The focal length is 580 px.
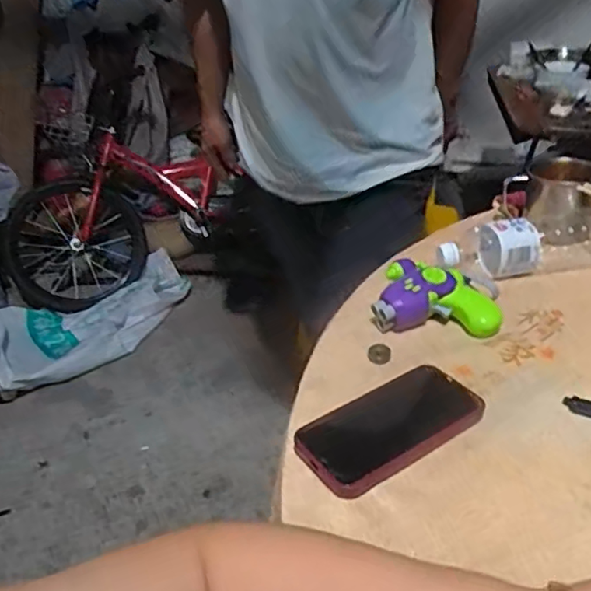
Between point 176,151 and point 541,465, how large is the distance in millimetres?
1890

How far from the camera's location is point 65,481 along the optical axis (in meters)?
1.376

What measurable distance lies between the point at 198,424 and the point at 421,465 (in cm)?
113.6

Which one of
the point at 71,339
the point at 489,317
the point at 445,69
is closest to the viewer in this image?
the point at 489,317

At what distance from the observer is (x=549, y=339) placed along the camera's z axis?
1.934 ft

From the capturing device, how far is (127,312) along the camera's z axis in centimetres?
179.9

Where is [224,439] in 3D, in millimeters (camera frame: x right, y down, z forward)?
(-182, 368, 1479)

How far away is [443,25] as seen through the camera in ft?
2.983

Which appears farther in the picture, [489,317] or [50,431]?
[50,431]

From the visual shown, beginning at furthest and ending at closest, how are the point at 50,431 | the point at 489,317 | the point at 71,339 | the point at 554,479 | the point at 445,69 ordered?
the point at 71,339 > the point at 50,431 > the point at 445,69 > the point at 489,317 > the point at 554,479

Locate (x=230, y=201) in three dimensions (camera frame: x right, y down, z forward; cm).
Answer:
(-21.8, -31.7, 194.7)

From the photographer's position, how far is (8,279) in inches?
73.67

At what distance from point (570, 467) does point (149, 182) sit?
1674 mm

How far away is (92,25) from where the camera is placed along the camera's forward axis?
1667 millimetres

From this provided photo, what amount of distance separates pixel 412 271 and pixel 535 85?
1265mm

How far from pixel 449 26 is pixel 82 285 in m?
1.522

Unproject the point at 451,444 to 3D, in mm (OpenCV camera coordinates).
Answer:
(129, 123, 478)

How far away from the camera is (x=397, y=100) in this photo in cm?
95.0

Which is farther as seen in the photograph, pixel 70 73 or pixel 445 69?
pixel 70 73

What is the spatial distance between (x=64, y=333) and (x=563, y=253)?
1442 millimetres

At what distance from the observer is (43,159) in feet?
6.293

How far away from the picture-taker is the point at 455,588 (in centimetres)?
30.1
